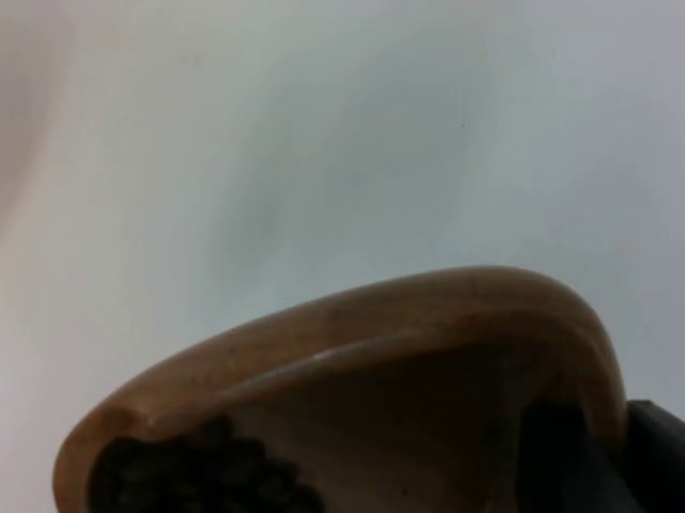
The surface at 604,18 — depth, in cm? 30.8cm or so.
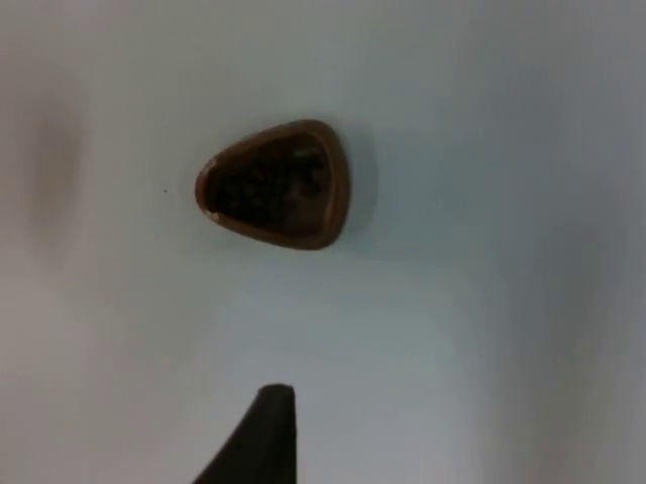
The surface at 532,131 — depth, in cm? 36.0cm or so.
